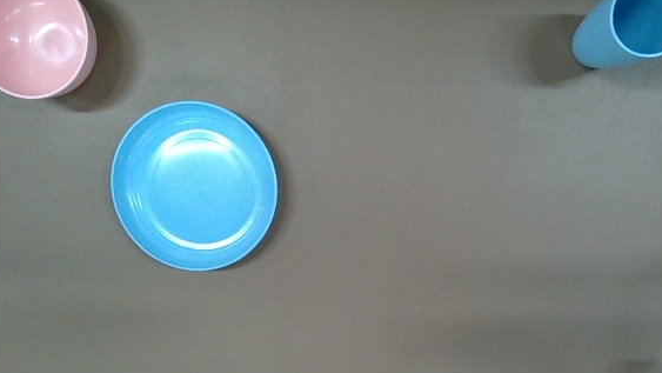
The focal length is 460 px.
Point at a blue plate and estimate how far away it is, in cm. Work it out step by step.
Location: (194, 175)
Edge pixels: (194, 101), (194, 270)
Size in the image = 270 − 101 = 169 px
Actual size ≈ 19.7 cm
Depth = focal length × actual size ÷ size in the image = 460 × 19.7 ÷ 169 = 53.6 cm
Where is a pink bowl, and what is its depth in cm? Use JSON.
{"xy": [29, 37], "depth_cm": 52.0}
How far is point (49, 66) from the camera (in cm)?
52.6
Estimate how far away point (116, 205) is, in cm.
53.4
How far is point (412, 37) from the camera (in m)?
0.515
